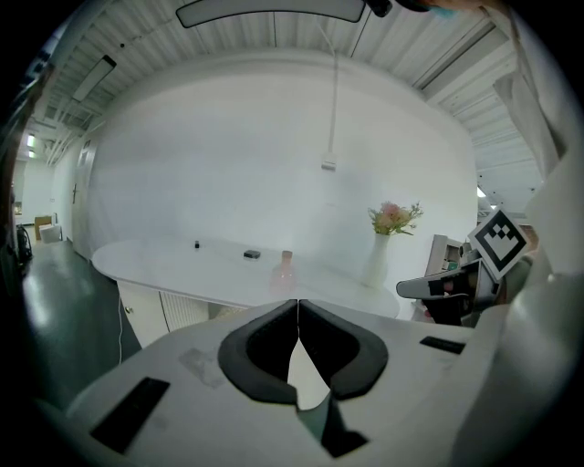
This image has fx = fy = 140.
**Question:** Does the container seen at (253,254) lie beyond 100 cm of the camera? Yes or no?
**Answer:** No

**Question:** The surface at (198,184) vs the bottle seen at (285,267), which is nearer the lens?
**Answer:** The bottle seen at (285,267)

**Question:** Distance of the surface at (181,242) from the lens? Roughly is fine.
**Answer:** 60 cm

**Question:** Can you tell if the surface at (272,211) is more than 52 cm away from the camera? Yes or no?
**Answer:** Yes

**Question:** Say which is nearer to the lens: the surface at (215,295) or the surface at (224,181).
**Answer:** The surface at (215,295)

**Question:** Any idea how far the container seen at (253,254) is from the surface at (372,188)? Roughly is fine.
**Answer:** 80 cm

